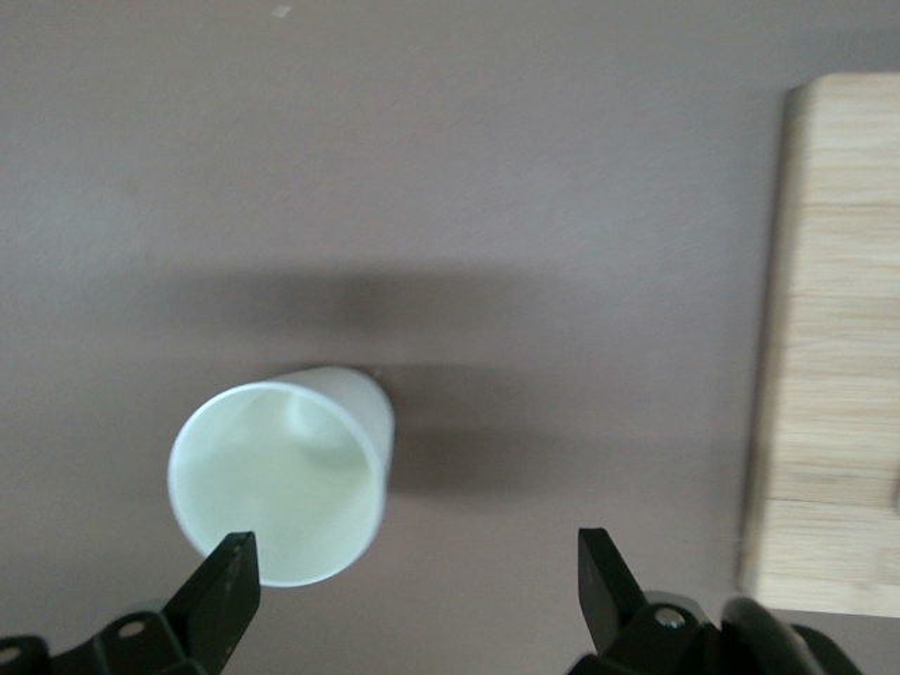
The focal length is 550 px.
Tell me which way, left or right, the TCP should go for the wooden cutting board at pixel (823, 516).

right

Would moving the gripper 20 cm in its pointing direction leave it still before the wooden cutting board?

No

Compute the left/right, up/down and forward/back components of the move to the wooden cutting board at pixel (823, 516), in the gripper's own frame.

18.1 cm right, then 3.1 cm down, then 7.8 cm forward

